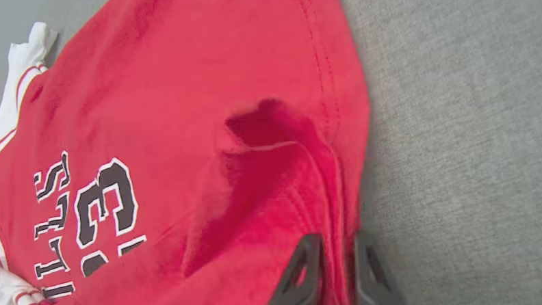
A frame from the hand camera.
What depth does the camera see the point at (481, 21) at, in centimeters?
Roughly 10.9 centimeters.
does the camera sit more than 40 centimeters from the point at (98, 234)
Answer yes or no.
No.
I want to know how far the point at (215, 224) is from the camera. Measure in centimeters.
Roughly 14.0 centimeters.
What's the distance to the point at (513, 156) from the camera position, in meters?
Roughly 0.092 meters.
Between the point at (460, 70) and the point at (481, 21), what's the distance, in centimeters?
Roughly 1.7 centimeters.
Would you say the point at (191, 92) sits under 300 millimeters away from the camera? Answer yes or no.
Yes.
